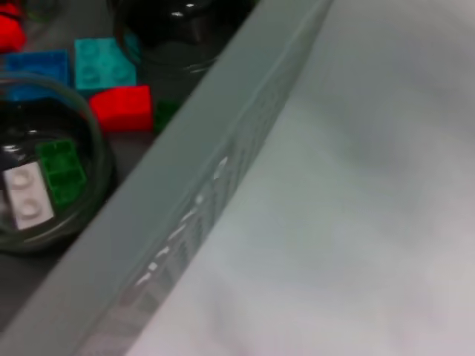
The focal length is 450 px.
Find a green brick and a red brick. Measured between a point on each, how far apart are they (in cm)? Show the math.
Green brick: at (61, 173), depth ~ 21.7 cm
Red brick: at (122, 107), depth ~ 23.4 cm
Gap in the image plane ~ 4.2 cm
Depth gap = 23.4 - 21.7 = 1.7 cm
Total distance = sqrt(gap in the image plane**2 + depth gap**2) = sqrt(4.2**2 + 1.7**2) = 4.5 cm
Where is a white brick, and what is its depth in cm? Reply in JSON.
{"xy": [26, 194], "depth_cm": 21.3}
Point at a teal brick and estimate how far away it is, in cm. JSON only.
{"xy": [105, 66], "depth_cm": 25.1}
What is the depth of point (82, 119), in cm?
20.5
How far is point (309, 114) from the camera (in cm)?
25.6
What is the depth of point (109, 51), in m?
0.254
